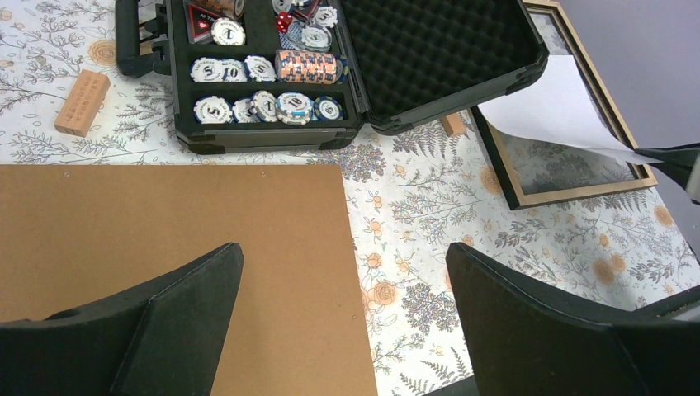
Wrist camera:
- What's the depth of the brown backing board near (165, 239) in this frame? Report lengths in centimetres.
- About 35.7 cm.
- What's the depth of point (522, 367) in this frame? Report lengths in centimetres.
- About 8.7 cm.
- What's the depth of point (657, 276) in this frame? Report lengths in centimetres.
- About 56.6 cm.
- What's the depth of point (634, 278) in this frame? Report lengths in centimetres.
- About 54.8 cm.
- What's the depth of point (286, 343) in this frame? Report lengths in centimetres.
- About 35.5 cm.
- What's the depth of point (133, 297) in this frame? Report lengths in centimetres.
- About 8.5 cm.
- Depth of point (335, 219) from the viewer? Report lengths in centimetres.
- It's about 42.3 cm away.
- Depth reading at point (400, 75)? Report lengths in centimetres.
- 43.8 cm, roughly.
